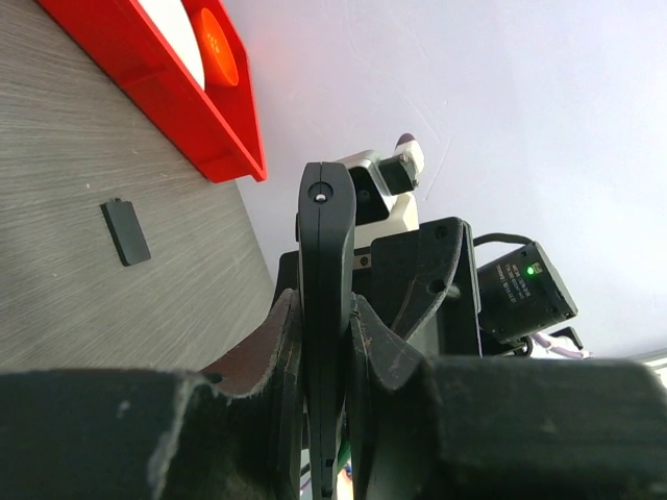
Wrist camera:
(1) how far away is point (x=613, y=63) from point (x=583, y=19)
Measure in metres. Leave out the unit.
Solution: 0.087
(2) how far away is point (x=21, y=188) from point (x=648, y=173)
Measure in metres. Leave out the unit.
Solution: 0.869
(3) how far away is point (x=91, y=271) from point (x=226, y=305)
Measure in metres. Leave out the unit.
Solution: 0.226
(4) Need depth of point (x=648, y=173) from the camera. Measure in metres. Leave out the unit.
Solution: 0.698
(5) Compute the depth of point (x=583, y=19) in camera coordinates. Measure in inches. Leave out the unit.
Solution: 25.5
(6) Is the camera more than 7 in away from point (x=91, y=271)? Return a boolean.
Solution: True
